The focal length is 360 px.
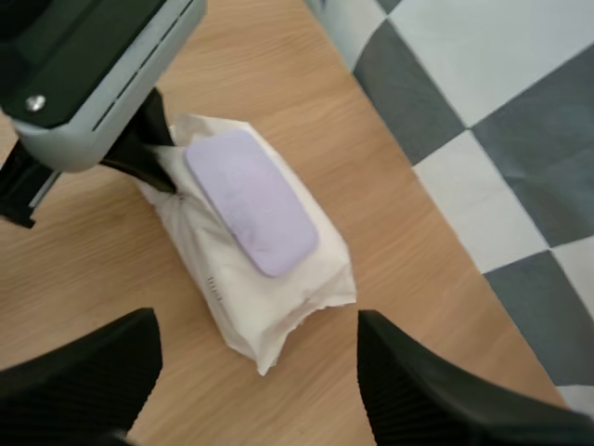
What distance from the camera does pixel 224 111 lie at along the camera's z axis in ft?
1.228

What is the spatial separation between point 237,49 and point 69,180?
23.1 centimetres

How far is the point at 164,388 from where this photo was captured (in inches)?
10.83

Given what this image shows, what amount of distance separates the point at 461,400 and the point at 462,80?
0.401 metres

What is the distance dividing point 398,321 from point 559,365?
211mm

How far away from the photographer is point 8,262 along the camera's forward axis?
264mm

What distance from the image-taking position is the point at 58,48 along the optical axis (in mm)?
133

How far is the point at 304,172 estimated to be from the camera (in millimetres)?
389

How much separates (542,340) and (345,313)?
25.2cm

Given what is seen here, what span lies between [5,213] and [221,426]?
0.213m

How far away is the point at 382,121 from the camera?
0.459 meters

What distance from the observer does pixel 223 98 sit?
1.244ft

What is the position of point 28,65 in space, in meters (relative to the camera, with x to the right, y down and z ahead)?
(-0.099, -0.059, 0.130)

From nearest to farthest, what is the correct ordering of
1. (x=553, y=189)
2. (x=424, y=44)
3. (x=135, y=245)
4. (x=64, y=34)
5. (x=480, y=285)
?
1. (x=64, y=34)
2. (x=135, y=245)
3. (x=553, y=189)
4. (x=424, y=44)
5. (x=480, y=285)

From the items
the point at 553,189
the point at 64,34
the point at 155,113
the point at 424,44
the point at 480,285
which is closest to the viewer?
the point at 64,34

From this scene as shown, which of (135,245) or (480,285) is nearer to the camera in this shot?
(135,245)

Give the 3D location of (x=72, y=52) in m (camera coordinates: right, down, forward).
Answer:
(-0.085, -0.065, 0.134)

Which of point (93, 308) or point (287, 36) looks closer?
point (93, 308)

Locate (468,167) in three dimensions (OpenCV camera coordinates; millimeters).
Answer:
(195, -68, 413)

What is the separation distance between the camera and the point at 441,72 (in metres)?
0.395

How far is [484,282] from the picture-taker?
1.436 ft

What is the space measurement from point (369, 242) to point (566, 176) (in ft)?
0.665

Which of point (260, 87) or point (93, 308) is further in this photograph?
point (260, 87)
